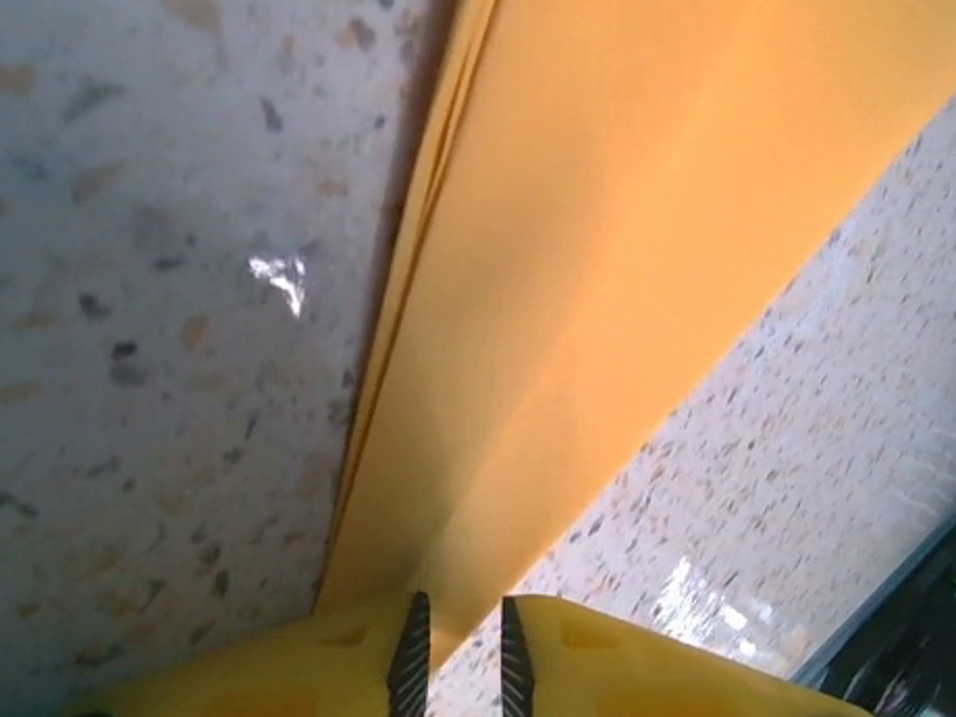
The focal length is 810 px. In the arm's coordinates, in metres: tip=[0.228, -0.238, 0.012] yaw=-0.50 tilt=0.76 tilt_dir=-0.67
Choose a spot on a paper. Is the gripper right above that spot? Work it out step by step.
Paper: pixel (705, 36)
Where the gripper would land: (431, 607)
Gap right in the image ≈ 0.039 m
Gap up in the image ≈ 0.059 m
Image right, in the arm's axes = (cos(yaw), sin(yaw)) = (cos(-0.50), sin(-0.50)) = (0.878, -0.479)
Image up, in the arm's axes = (-sin(yaw), cos(yaw)) = (0.479, 0.878)
Move = gap right × image right + gap up × image up = 0.039 × (0.878, -0.479) + 0.059 × (0.479, 0.878) = (0.063, 0.033) m
New position = tip + move = (0.228, -0.238) + (0.063, 0.033) = (0.291, -0.205) m
Distance to move = √(0.063² + 0.033²) = 0.071 m
Lined up (within 0.02 m)? 0.071 ≥ 0.02, so no
